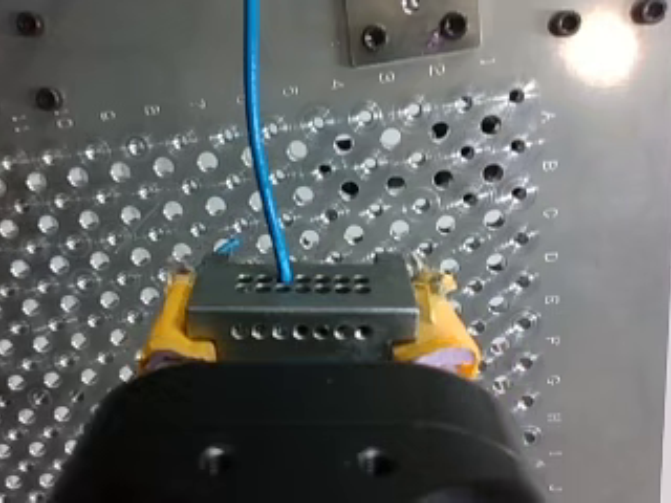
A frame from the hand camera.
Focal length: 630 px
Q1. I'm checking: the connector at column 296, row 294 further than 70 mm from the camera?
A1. yes

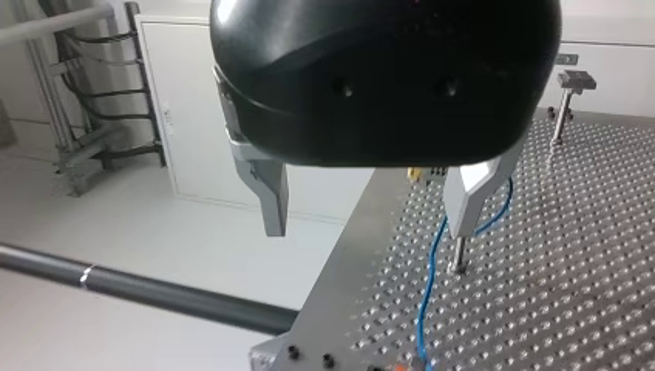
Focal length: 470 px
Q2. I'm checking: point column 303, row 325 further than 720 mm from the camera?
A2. no

